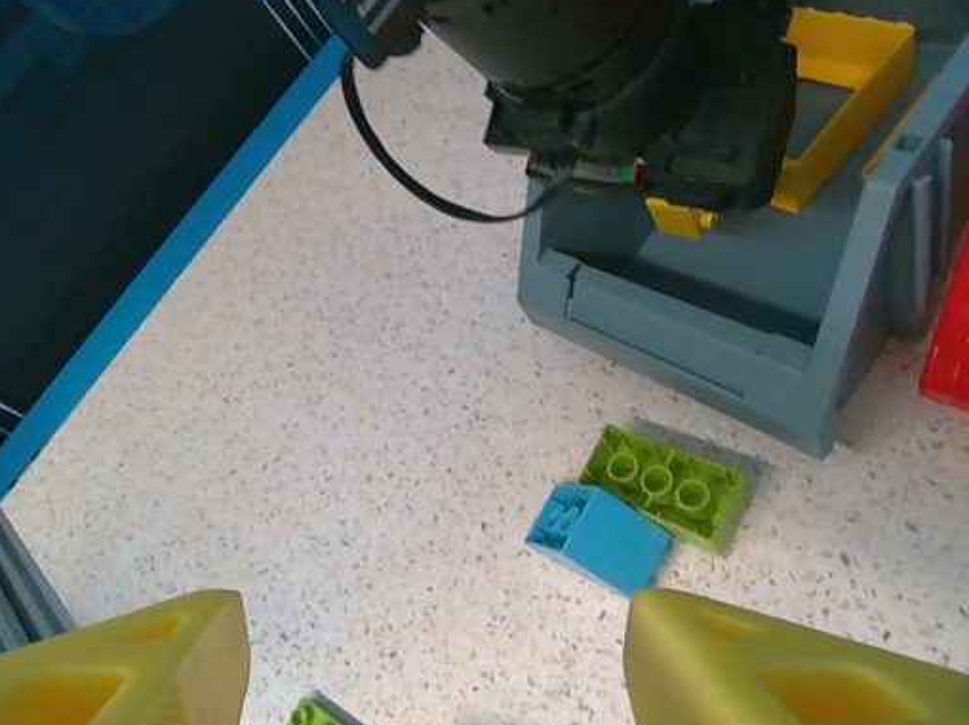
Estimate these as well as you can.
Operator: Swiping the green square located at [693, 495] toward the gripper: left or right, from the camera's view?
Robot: Left
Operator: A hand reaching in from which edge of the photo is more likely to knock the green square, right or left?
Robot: Right
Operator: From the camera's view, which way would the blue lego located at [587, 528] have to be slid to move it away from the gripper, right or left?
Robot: Right
